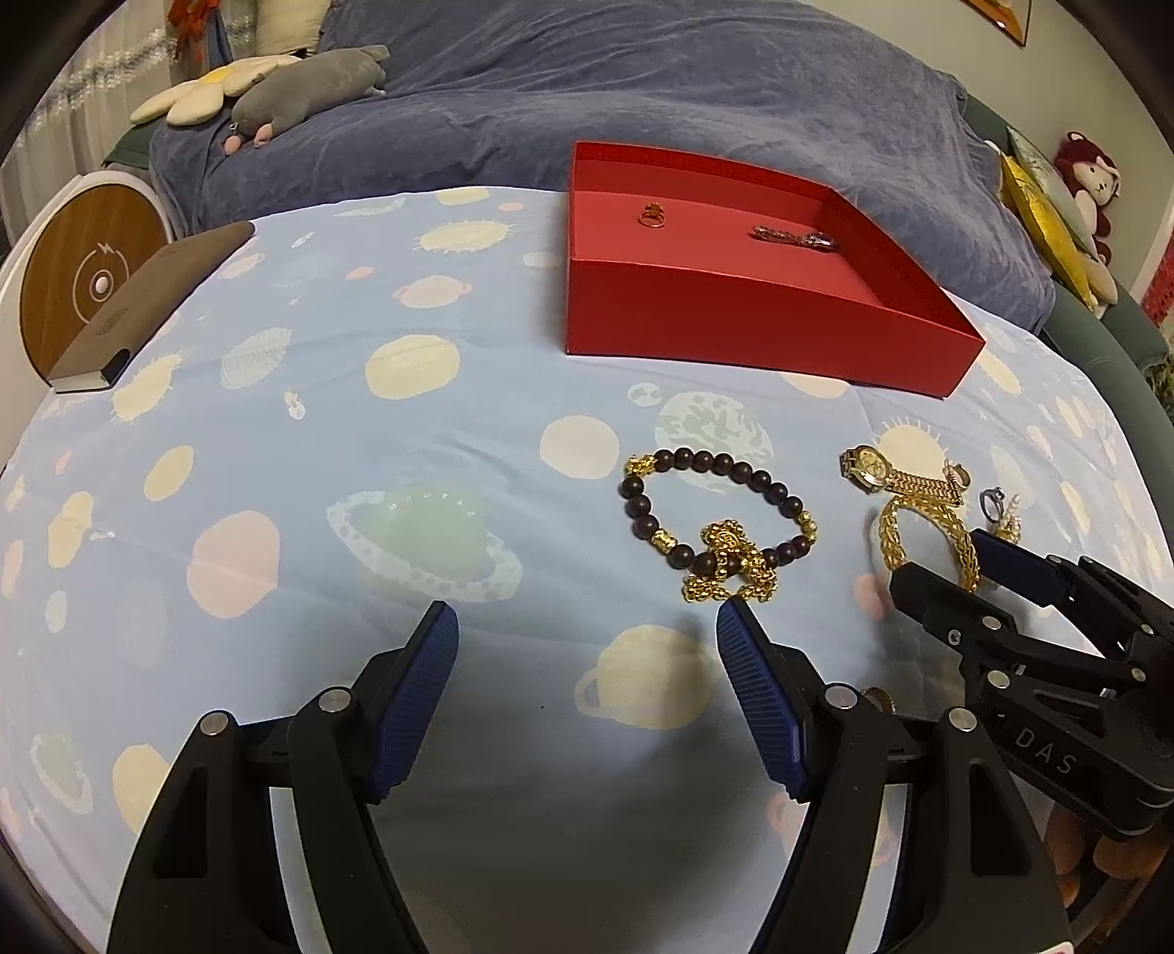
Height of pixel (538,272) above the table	0.0 in
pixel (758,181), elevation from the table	1.5 in
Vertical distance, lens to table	5.3 in
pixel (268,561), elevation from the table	0.0 in
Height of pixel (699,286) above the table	1.7 in
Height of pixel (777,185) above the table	1.5 in
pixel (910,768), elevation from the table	2.5 in
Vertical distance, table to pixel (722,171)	1.5 in
